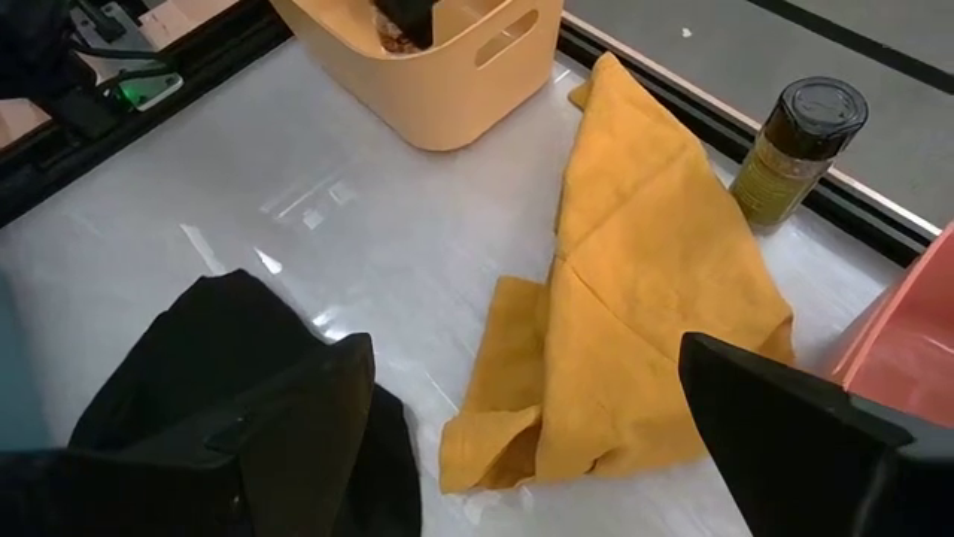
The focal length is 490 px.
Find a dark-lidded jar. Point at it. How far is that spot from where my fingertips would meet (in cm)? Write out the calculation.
Where the fingertips would meet: pixel (531, 353), depth ~ 10.9 cm
Dark-lidded jar: pixel (798, 149), depth ~ 26.9 cm
Ahead = object depth - fingertip depth = 26.9 - 10.9 = 16.0 cm
Right of the fingertips ~ 16.5 cm
Down from the fingertips ~ -8.6 cm
Distance = sqrt(ahead**2 + right**2 + down**2) = sqrt(16.0**2 + 16.5**2 + (-8.6)**2) = 24.5 cm
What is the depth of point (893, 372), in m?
0.291
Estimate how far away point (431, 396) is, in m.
0.326
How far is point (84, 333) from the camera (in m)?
0.383
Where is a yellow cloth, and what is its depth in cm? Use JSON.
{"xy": [626, 300], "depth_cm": 29.4}
